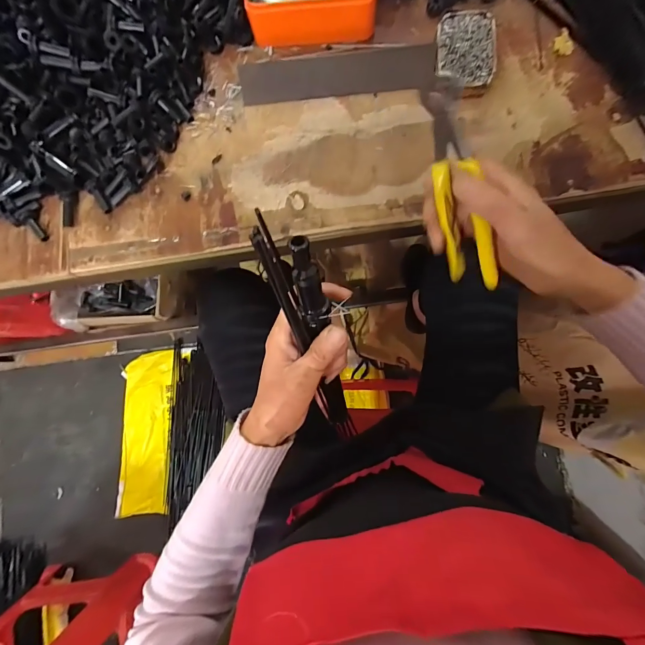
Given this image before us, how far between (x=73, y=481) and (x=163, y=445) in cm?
31.8

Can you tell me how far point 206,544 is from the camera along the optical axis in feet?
1.01

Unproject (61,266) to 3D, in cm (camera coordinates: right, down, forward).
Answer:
(-30.5, -6.5, 39.3)

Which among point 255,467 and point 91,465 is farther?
point 91,465

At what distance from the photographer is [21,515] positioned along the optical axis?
1097 millimetres

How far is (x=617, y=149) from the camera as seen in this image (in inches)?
13.84

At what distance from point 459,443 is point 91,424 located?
120.0 centimetres

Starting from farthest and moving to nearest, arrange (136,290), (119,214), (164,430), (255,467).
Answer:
(164,430), (136,290), (119,214), (255,467)

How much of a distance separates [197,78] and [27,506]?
1404mm

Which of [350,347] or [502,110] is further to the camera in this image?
[350,347]

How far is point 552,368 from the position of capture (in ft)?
2.28

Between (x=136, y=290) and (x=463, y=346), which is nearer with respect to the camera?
(x=463, y=346)

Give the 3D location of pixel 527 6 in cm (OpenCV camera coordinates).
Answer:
(22.7, -35.1, 37.3)

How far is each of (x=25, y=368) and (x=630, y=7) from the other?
160.5cm

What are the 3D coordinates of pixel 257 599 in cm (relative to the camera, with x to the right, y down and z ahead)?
(-4.2, 17.8, 21.5)

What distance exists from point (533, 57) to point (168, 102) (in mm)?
412

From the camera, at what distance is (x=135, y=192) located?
0.40 m

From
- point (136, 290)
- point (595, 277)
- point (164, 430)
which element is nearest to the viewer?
point (595, 277)

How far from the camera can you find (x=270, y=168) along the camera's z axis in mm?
389

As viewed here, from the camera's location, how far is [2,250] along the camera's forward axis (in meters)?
0.40

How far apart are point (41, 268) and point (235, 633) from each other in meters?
0.42

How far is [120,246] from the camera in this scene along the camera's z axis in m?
0.39

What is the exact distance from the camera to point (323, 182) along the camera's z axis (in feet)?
1.25
